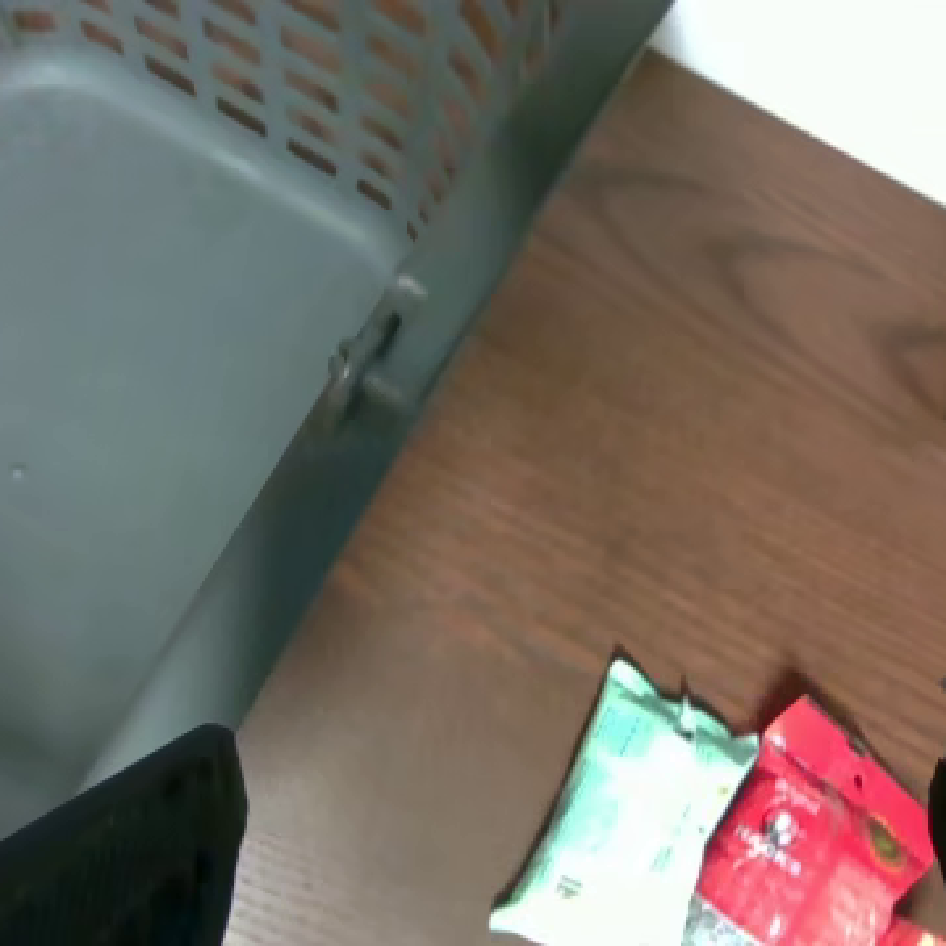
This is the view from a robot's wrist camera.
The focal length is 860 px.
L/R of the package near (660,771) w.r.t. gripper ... right
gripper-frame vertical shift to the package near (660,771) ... down 227mm
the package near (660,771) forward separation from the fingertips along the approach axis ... 225mm
